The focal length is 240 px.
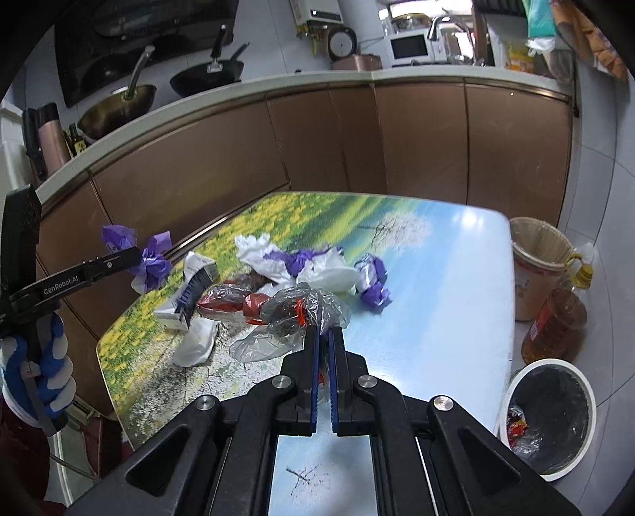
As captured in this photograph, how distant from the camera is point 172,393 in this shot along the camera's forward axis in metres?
0.220

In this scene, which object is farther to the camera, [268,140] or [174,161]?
[268,140]

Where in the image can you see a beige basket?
(536, 262)

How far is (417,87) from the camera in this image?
77.3 centimetres

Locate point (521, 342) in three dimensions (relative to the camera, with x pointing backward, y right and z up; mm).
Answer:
(-574, 644, -235)

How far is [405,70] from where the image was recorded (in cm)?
74.4

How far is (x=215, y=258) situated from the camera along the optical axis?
442mm

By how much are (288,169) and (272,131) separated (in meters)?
0.151

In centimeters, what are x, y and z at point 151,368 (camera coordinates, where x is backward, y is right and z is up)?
(-25.2, -23.3, -13.4)

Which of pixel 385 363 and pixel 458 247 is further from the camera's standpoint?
pixel 458 247

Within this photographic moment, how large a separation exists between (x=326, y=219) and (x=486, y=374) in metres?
0.372

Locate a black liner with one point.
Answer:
(548, 413)

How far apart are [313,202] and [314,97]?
1.734 ft

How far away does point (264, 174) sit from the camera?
73.6 cm

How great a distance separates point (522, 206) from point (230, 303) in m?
1.111

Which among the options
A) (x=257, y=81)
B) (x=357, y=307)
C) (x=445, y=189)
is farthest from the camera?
(x=445, y=189)

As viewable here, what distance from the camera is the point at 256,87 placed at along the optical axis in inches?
22.72

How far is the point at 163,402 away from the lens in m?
0.210

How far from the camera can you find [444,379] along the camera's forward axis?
18.3 cm

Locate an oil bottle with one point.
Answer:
(556, 322)
